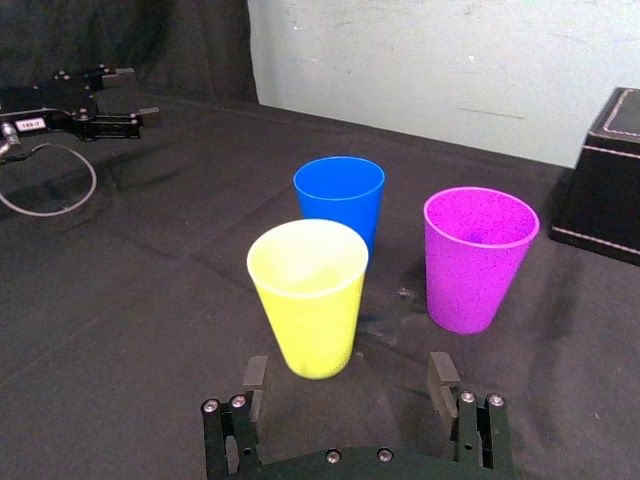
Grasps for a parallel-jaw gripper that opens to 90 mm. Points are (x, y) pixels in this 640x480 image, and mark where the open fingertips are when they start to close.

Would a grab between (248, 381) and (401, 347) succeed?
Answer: No

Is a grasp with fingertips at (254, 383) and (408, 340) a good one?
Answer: No

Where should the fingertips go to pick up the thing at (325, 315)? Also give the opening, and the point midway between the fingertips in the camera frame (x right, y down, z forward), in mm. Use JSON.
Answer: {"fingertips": [[237, 301], [385, 285]], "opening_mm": 84, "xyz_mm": [-7, 27, 224]}

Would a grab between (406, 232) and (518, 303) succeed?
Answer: Yes

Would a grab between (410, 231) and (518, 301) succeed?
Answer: Yes

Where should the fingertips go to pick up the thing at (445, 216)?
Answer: [[404, 240], [545, 269]]

